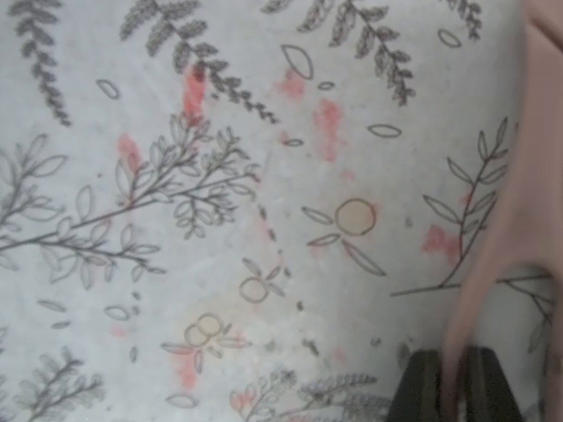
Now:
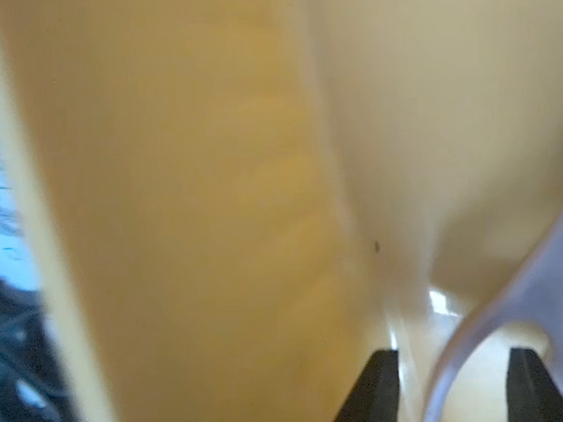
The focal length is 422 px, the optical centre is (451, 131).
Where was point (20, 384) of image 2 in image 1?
out of view
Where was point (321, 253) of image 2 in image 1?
out of view
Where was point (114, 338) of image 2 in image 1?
out of view
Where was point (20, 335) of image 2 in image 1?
out of view
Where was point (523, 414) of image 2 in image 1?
on the gripper
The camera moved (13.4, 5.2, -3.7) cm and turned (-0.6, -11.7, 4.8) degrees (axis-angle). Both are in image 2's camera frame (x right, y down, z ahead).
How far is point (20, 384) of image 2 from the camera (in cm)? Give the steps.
Same point in image 1: out of view, so can't triangulate
Depth by eye ≈ 14.9 cm
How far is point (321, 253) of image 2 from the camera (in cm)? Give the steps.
Same point in image 1: out of view, so can't triangulate
Depth by eye ≈ 11.0 cm
